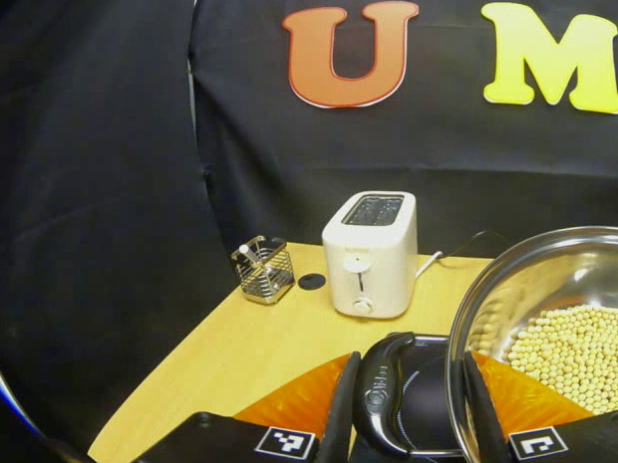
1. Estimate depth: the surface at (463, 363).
The distance between the lens and the surface at (463, 363) is 4.8 in.
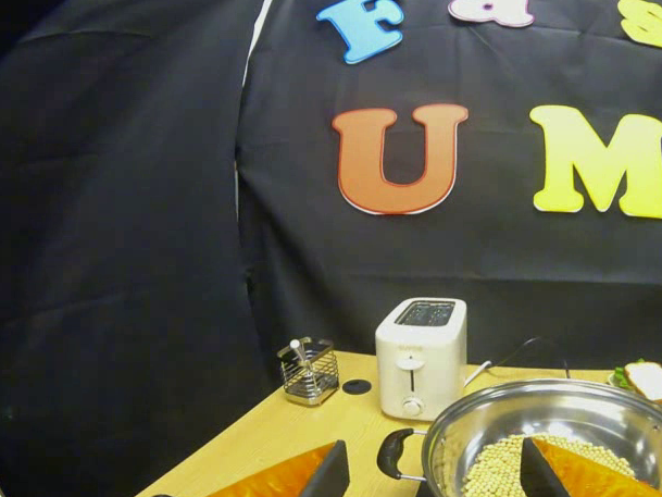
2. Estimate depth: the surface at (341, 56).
The distance between the lens and the surface at (341, 56) is 31.5 in.
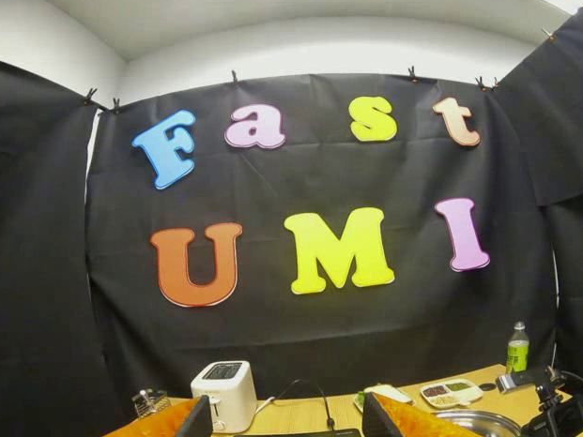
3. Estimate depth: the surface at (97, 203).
The distance between the lens and the surface at (97, 203) is 39.0 in.
